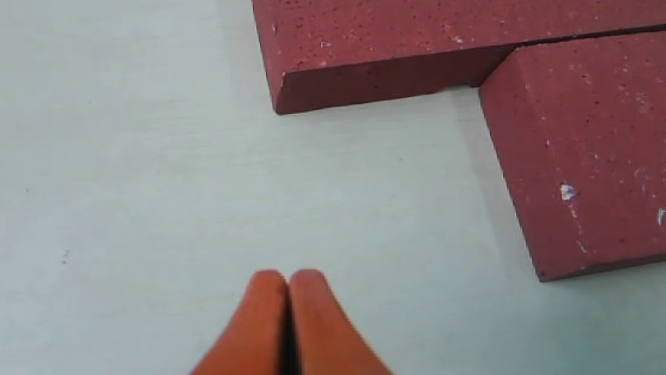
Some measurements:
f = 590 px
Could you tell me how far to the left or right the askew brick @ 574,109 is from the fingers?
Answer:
For the askew brick @ 574,109: 14.9 centimeters right.
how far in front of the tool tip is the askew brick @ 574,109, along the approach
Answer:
Around 19.5 centimeters to go.
